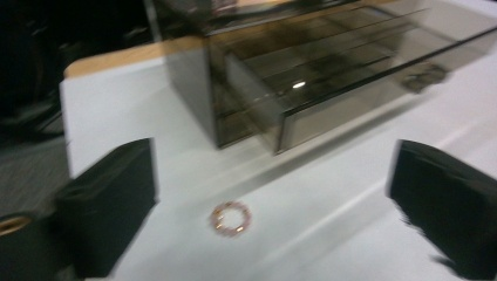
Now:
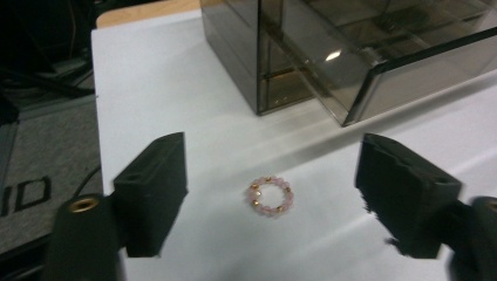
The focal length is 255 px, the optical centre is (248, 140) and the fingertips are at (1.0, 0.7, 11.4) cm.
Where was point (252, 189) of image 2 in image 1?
[214, 214]
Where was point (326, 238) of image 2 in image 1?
[282, 248]
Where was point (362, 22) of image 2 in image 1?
[295, 67]
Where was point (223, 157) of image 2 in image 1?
[188, 188]
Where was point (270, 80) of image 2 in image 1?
[225, 118]
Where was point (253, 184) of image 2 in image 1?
[215, 209]
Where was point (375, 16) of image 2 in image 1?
[304, 63]
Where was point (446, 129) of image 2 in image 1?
[376, 148]
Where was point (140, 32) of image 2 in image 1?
[109, 79]
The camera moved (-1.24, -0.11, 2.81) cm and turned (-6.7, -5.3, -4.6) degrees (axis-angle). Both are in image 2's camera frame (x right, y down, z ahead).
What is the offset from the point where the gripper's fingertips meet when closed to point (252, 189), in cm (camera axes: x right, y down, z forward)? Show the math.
Match in image 1: (214, 214)
Lens distortion: small
Corrected for the turn = (214, 214) rotated by (6.7, 5.3, 4.6) degrees = (234, 180)
Shift in x = 234 - 252 = -18 px
Pixels from centre = 234 - 248 = -14 px
Depth = (focal length * move right - pixels from centre * move ahead) / shift = (255 * (-1.24) - (-14) * 2.81) / (-18) = (-316.2 - (-39.34)) / (-18) = -276.86 / (-18) = 15.4 cm
Right of the camera = (x - centre x) * depth / focal length = (252 - 248) * 15.4 / 255 = 0.2 cm
Down from the camera = (y - centre y) * depth / focal length = (189 - 140) * 15.4 / 255 = 3.0 cm
Offset = (right, down, depth) - fingertips = (0.2, 3.0, 15.4) - (1.0, 0.7, 11.4) = (-0.8, 2.3, 4.0) cm
If I closed now, would that point be between the fingertips? no
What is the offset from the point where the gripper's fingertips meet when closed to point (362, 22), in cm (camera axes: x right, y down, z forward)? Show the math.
Match in image 1: (295, 67)
Lens distortion: small
Corrected for the turn = (295, 67) rotated by (6.7, 5.3, 4.6) degrees = (330, 37)
Shift in x = 330 - 362 = -32 px
Pixels from centre = 330 - 248 = 82 px
Depth = (focal length * move right - pixels from centre * move ahead) / shift = (255 * (-1.24) - 82 * 2.81) / (-32) = (-316.2 - 230.42) / (-32) = -546.62 / (-32) = 17.1 cm
Right of the camera = (x - centre x) * depth / focal length = (362 - 248) * 17.1 / 255 = 7.6 cm
Down from the camera = (y - centre y) * depth / focal length = (22 - 140) * 17.1 / 255 = -7.9 cm
Offset = (right, down, depth) - fingertips = (7.6, -7.9, 17.1) - (1.0, 0.7, 11.4) = (6.6, -8.6, 5.7) cm
If I closed now, would that point be between the fingertips? no
